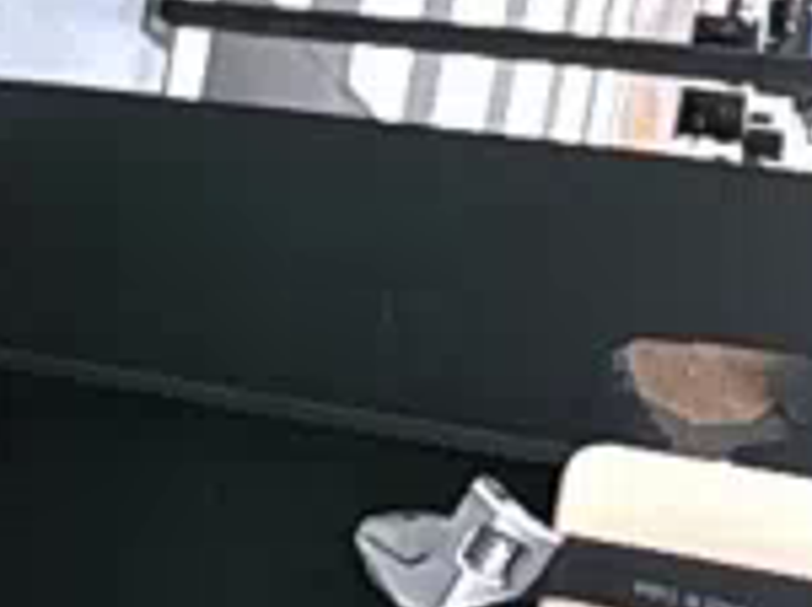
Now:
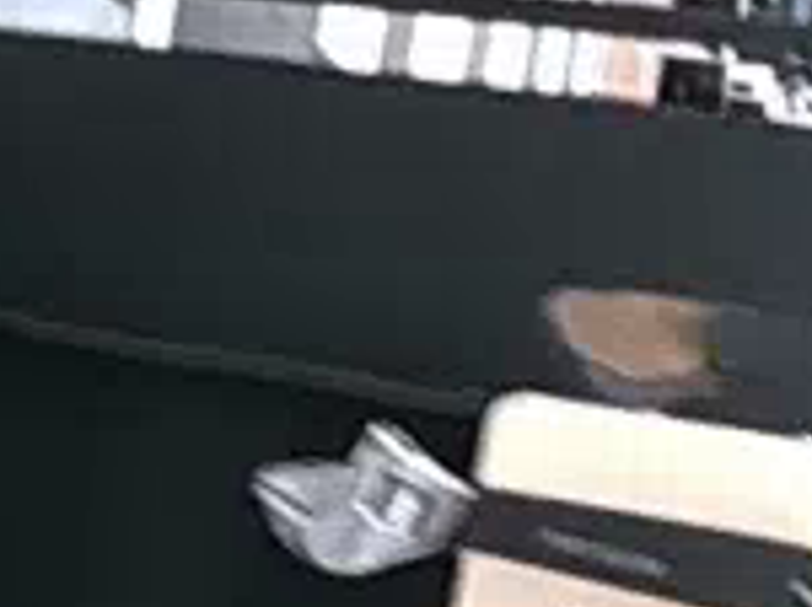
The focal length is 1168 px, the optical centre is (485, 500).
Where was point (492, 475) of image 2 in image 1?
[574, 523]
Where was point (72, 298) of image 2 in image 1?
[154, 347]
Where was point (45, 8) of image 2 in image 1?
[90, 56]
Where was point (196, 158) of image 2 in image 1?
[275, 213]
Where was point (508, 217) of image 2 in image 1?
[579, 271]
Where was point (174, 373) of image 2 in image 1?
[253, 420]
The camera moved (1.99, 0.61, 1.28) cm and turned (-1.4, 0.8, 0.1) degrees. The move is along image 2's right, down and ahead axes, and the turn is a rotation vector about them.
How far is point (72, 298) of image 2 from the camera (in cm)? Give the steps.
Match in image 1: (154, 347)
Lens distortion: small
Corrected for the turn = (154, 347) rotated by (1.4, -0.8, -0.1) degrees = (135, 318)
Disparity in x = 135 − 72 = 63 px
Pixels from centre = 135 − 485 = -350 px
Depth = (focal length × move right − pixels from centre × move ahead) / disparity = (1168 × 1.99 − (-350) × 1.28) / 63 = (2324.32 − (-448)) / 63 = 2772.32 / 63 = 44.0 cm
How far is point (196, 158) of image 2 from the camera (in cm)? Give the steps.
Match in image 1: (275, 213)
Lens distortion: small
Corrected for the turn = (275, 213) rotated by (1.4, -0.8, -0.1) degrees = (256, 182)
Disparity in x = 256 − 196 = 60 px
Pixels from centre = 256 − 485 = -229 px
Depth = (focal length × move right − pixels from centre × move ahead) / disparity = (1168 × 1.99 − (-229) × 1.28) / 60 = (2324.32 − (-293.12)) / 60 = 2617.44 / 60 = 43.6 cm
